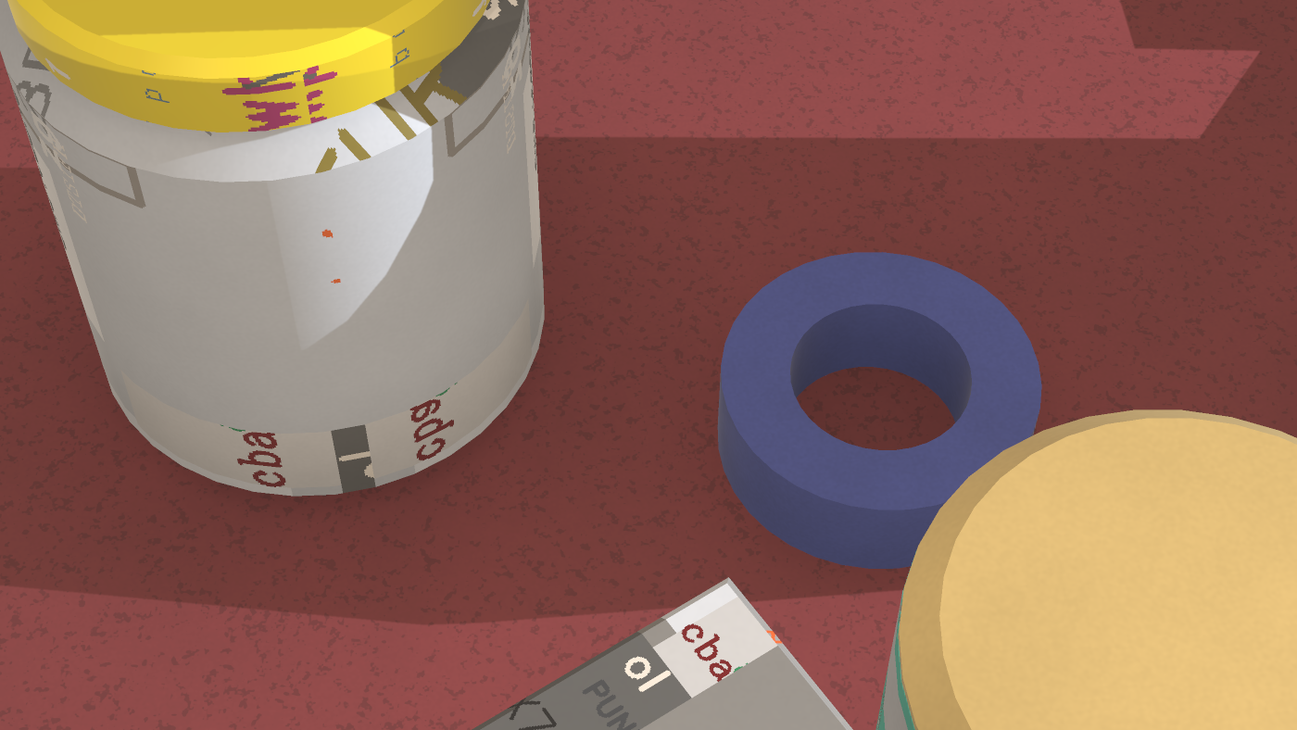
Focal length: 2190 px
Prompt: What's the distance to pixel (188,283) from the camera position? Measure in centimetres.
Response: 33.9 centimeters

Prompt: Which sits further from the lens, pixel (1202,644) or pixel (717,630)?
Response: pixel (1202,644)

Prompt: Which is at less depth: pixel (487,87) or pixel (1126,692)?
Response: pixel (1126,692)

Prompt: In this picture, how far from the camera is pixel (1255,633)? Measure in centimetres.
Response: 23.7 centimeters

